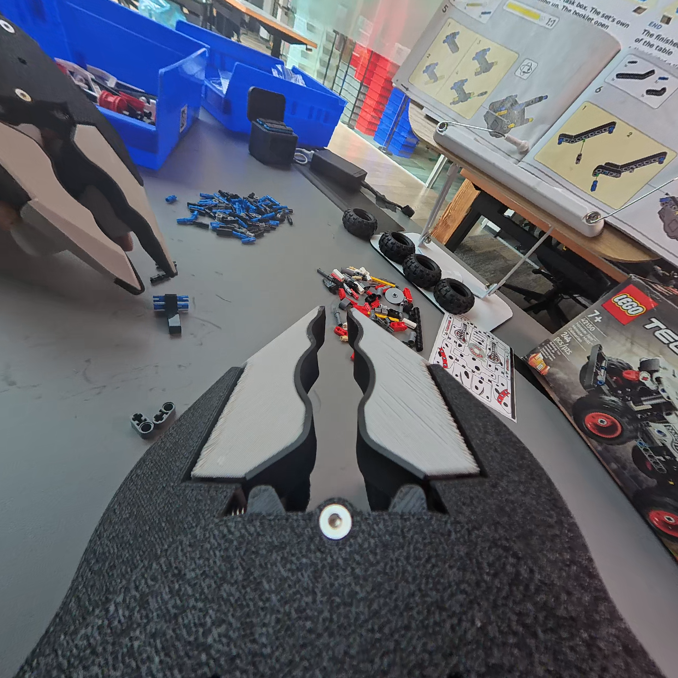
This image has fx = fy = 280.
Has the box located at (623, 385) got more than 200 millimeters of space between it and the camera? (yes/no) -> Yes
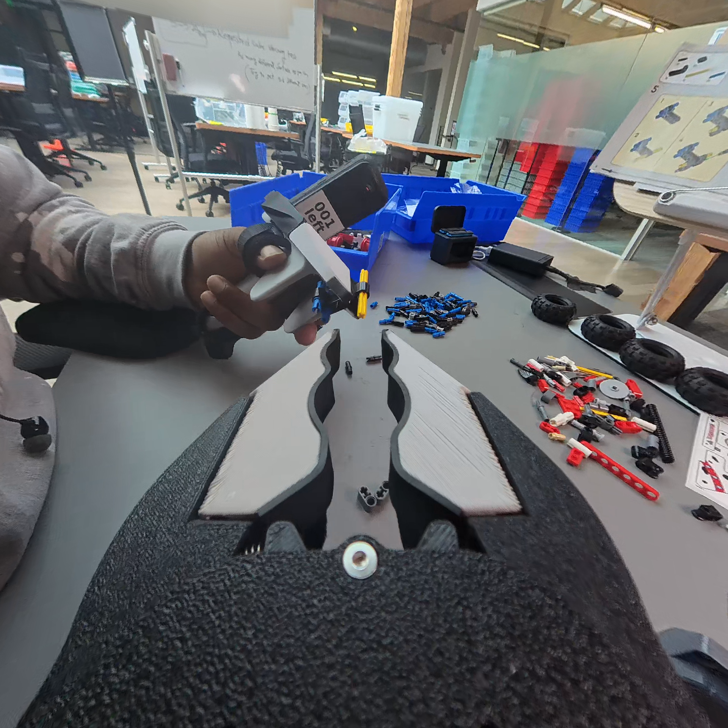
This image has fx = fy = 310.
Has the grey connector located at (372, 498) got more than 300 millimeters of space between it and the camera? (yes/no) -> No
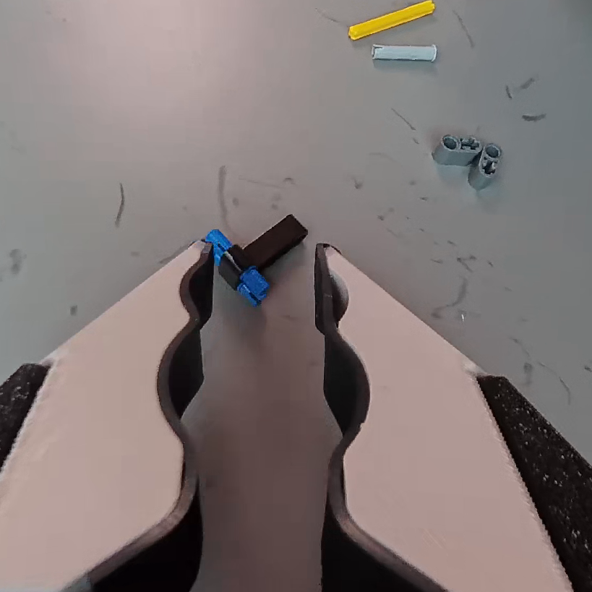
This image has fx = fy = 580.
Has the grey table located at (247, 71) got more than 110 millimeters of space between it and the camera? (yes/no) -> Yes
